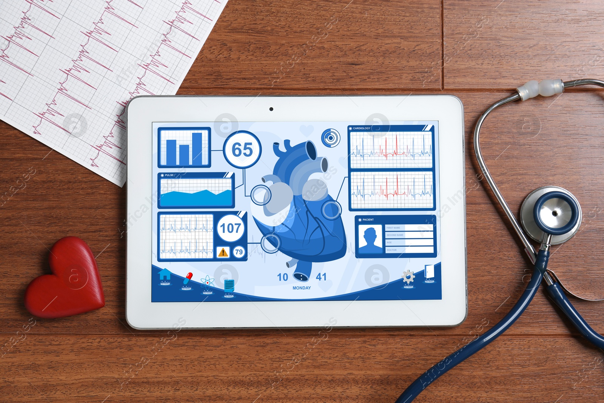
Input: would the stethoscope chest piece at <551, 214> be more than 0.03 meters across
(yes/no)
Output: Yes.
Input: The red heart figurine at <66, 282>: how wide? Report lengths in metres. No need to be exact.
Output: 0.06
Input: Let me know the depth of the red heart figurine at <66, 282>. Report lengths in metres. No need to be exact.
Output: 0.28
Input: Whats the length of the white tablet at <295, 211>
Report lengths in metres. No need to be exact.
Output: 0.25
